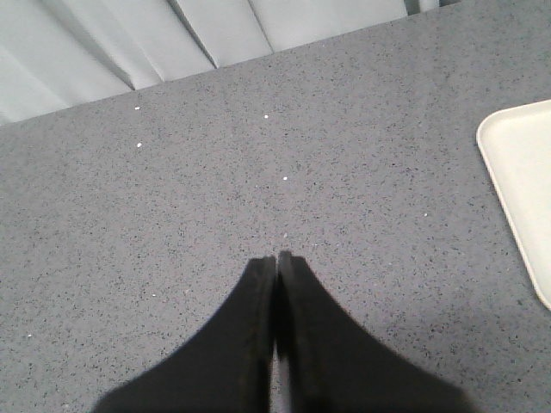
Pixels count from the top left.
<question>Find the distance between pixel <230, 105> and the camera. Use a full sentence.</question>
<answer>In camera coordinates, pixel <230, 105> has a depth of 583 millimetres.</answer>
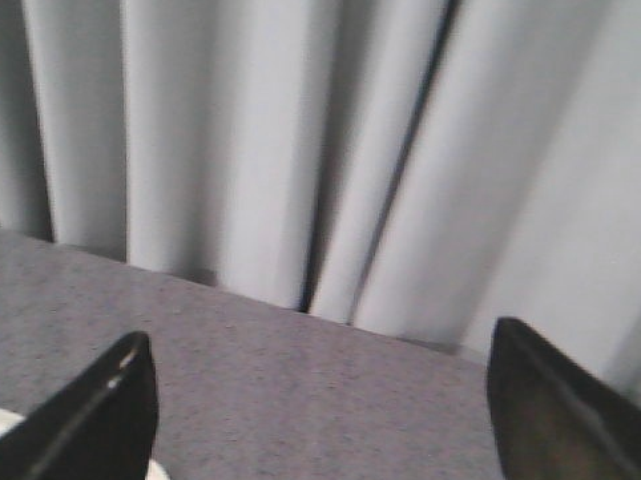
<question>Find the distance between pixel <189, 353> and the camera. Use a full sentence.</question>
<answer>In camera coordinates, pixel <189, 353> has a depth of 606 millimetres.</answer>
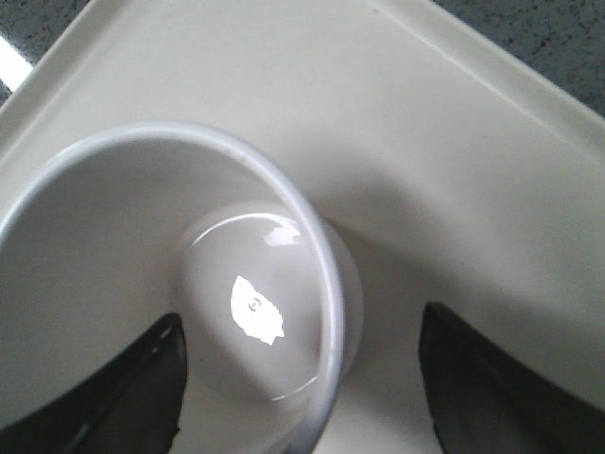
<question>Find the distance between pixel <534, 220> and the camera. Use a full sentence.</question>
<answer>In camera coordinates, pixel <534, 220> has a depth of 170 millimetres.</answer>
